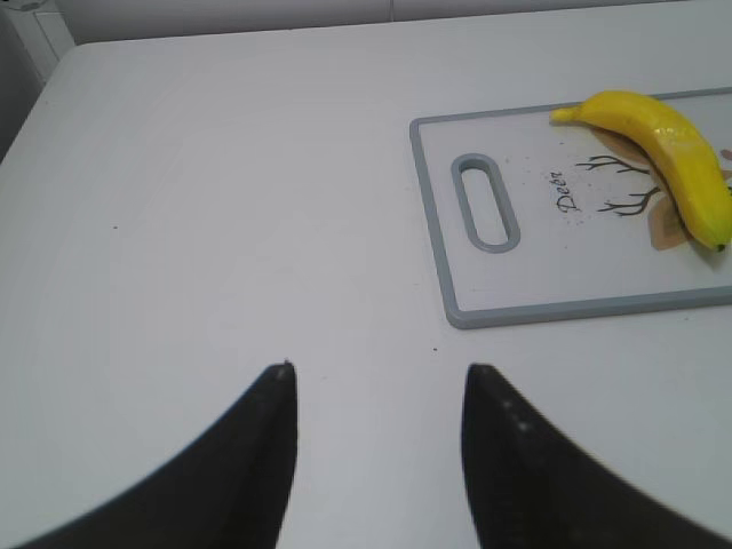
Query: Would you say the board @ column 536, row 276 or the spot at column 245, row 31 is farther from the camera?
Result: spot at column 245, row 31
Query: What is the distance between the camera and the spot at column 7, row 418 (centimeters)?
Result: 36.9
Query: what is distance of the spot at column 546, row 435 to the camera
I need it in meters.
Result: 0.089
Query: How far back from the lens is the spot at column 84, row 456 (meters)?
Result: 0.349
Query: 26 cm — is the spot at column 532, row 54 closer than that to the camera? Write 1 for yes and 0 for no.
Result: 0
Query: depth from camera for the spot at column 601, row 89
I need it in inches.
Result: 21.5
